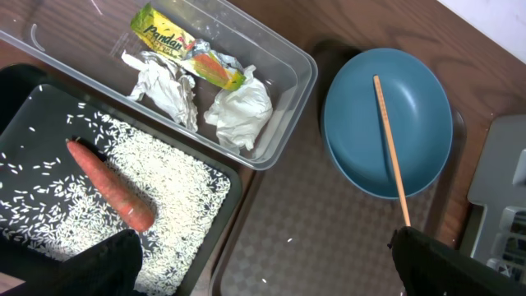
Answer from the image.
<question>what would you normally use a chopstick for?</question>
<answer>It's normally used as one of a pair to pick up food.</answer>
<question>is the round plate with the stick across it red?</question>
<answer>No, it's blue.</answer>
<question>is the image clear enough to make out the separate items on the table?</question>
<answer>Yes, it's reasonably sharp and lit well enough to tell the items apart.</answer>
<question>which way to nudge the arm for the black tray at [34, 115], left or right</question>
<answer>Left.</answer>
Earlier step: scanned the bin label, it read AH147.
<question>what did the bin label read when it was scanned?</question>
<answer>The bin label read AH147.</answer>
